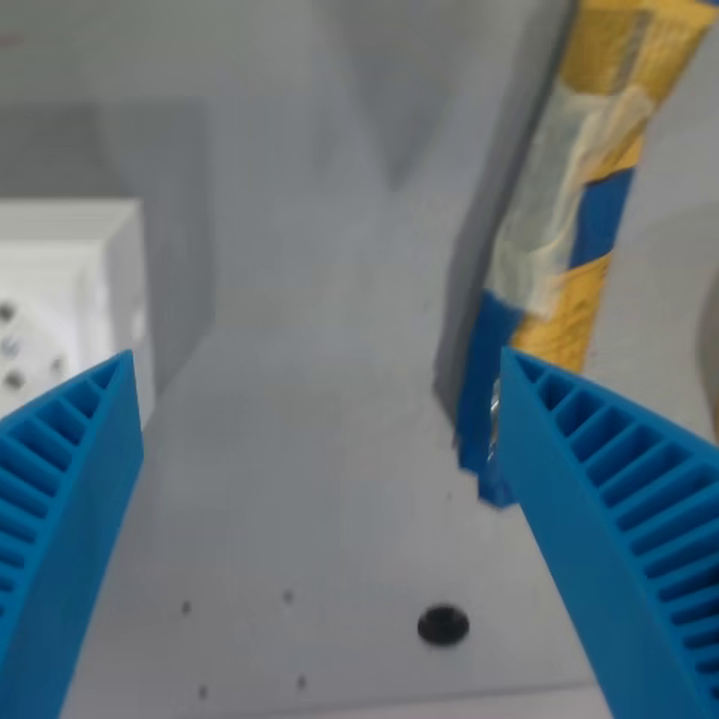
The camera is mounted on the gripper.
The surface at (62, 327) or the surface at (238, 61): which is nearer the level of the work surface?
the surface at (238, 61)

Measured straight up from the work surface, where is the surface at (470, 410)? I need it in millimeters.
27 millimeters

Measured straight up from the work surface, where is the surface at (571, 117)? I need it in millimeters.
33 millimeters

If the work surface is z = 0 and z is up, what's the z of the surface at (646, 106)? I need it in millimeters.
32 millimeters

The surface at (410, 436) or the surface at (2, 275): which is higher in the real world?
the surface at (2, 275)

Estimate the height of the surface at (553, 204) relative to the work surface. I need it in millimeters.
36 millimeters

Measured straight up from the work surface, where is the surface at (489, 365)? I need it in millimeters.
31 millimeters

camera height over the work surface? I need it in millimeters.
263 millimeters

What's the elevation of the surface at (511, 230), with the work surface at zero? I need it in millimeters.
23 millimeters

